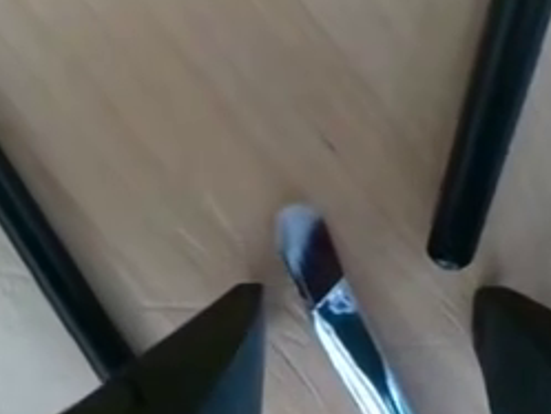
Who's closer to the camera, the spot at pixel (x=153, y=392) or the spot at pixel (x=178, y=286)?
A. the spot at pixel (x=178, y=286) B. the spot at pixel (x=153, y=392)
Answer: B.
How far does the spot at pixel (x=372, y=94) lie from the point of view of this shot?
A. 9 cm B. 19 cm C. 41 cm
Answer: A.
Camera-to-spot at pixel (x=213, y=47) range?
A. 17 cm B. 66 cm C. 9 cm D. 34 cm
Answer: C.
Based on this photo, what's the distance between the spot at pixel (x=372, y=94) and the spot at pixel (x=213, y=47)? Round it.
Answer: 2 cm
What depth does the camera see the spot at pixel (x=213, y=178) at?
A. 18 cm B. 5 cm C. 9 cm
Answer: C.
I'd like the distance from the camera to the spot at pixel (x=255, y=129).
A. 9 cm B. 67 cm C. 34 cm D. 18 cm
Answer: A.
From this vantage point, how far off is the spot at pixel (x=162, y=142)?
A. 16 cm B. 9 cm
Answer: B.
